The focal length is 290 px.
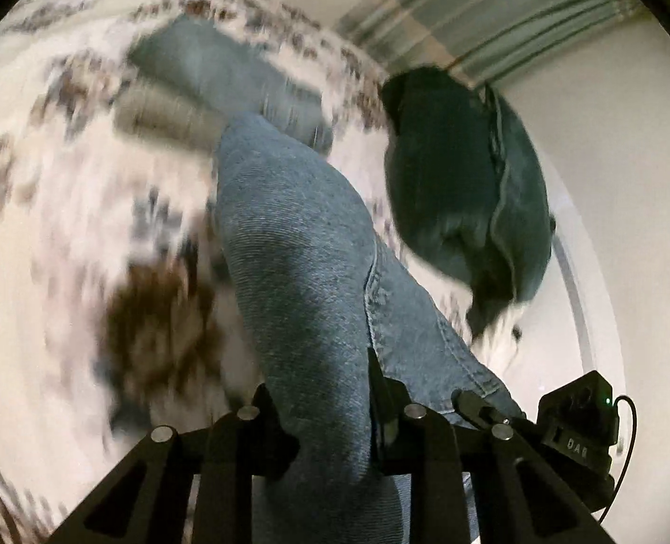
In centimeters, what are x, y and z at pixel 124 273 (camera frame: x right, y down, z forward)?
(-21.8, -0.1, 24.5)

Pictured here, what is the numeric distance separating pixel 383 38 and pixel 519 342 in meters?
1.537

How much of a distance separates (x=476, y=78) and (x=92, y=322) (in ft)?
6.107

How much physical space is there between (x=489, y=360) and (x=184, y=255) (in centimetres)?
82.3

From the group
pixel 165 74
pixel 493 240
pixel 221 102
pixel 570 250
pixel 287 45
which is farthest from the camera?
pixel 570 250

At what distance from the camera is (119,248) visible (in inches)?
9.71

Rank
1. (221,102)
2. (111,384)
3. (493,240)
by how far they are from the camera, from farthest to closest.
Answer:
(493,240) → (221,102) → (111,384)

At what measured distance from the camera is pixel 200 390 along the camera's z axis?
26.1 centimetres

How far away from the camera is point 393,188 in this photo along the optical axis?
26.29 inches

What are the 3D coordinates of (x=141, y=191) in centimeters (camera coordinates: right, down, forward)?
(-22.9, -9.9, 28.1)

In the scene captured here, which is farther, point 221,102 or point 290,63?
point 290,63

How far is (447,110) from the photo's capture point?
0.652 meters

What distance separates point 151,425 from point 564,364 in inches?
44.53

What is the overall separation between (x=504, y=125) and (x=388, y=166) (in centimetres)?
39.8

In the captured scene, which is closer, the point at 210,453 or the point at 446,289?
the point at 210,453

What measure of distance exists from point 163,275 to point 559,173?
141.1 centimetres

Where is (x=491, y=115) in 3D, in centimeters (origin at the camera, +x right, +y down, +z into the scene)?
(47.7, -48.0, 69.9)

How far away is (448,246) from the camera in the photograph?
2.073ft

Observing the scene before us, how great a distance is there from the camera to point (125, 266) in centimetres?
24.7

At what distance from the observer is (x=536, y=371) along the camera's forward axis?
806 mm

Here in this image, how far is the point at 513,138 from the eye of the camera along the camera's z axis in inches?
25.51

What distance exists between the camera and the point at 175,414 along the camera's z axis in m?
0.232

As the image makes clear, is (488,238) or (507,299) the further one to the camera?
(507,299)
